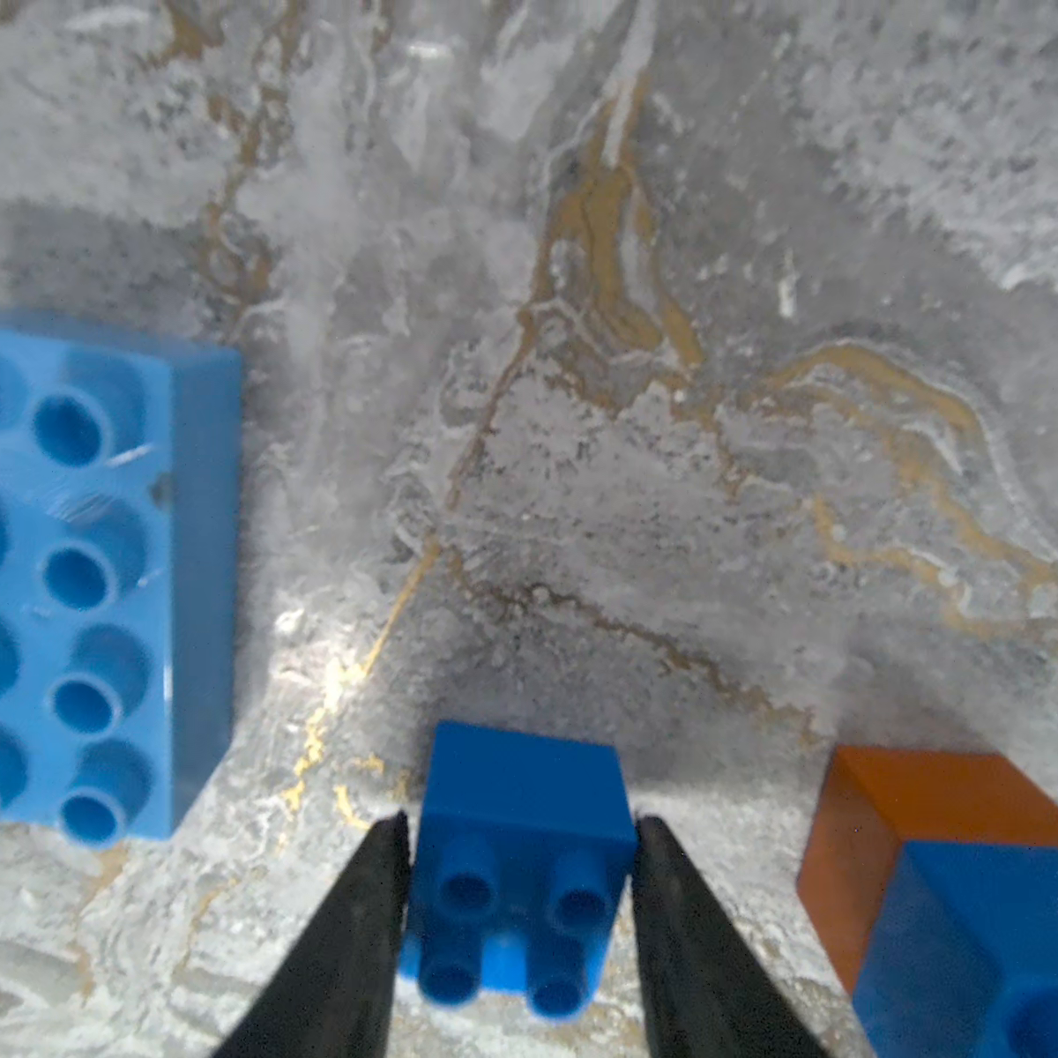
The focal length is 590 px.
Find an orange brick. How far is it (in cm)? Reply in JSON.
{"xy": [898, 795], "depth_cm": 9.3}
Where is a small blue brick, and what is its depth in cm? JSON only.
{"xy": [1028, 957], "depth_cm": 7.0}
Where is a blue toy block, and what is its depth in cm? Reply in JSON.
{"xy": [528, 831], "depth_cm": 8.3}
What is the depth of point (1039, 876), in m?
0.081
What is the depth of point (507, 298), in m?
0.082
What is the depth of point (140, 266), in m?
0.080
